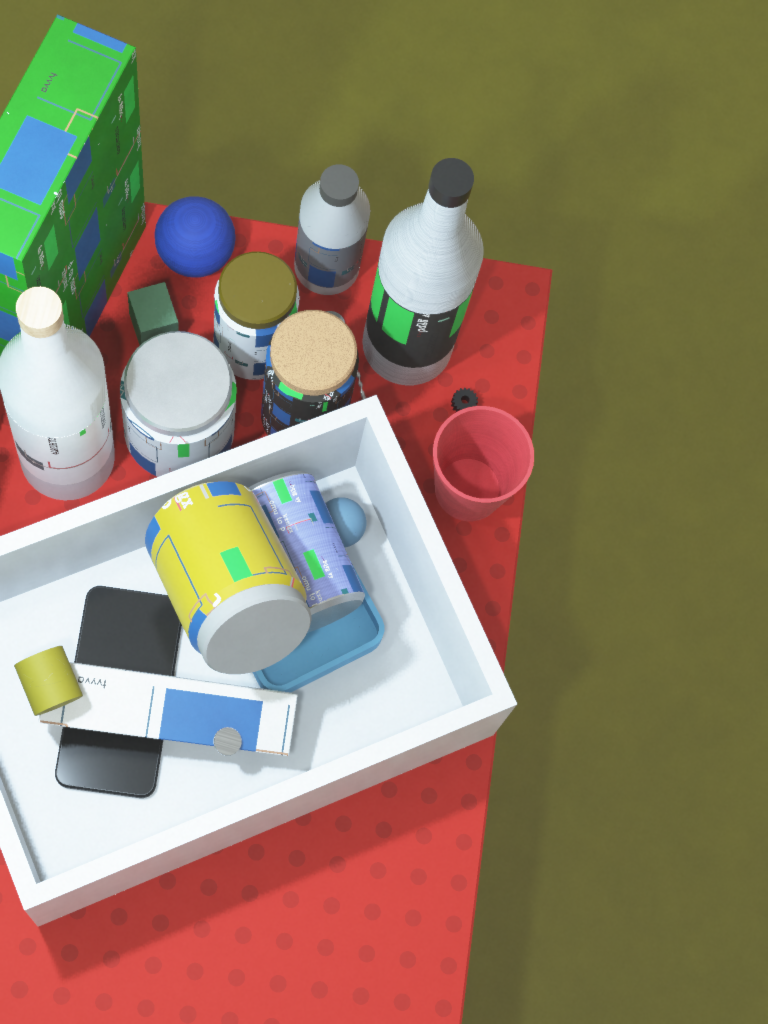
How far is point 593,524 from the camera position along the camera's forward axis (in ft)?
7.511

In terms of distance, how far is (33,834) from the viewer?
1.475 metres

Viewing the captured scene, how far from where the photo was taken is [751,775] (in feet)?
7.270

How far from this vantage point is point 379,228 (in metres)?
2.379

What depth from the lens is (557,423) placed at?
2324mm

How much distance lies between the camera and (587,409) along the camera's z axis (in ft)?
7.653

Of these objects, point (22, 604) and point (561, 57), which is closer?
point (22, 604)

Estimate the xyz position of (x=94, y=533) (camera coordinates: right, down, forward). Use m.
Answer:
(-0.219, 0.016, 1.463)

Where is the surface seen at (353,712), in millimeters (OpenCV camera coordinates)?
(-24, 158, 1526)

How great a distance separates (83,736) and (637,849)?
0.883m

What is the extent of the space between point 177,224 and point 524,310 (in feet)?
0.994

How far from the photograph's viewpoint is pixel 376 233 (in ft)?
7.797

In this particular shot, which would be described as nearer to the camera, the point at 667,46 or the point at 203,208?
the point at 203,208

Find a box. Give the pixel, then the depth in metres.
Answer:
(70, 175), 1.336 metres

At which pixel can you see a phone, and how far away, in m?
(125, 645), 1.517 m

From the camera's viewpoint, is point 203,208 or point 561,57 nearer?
point 203,208

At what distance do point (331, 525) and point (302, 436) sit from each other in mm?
72

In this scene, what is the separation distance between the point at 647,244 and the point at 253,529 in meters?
1.157

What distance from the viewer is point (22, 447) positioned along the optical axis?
1.469 metres
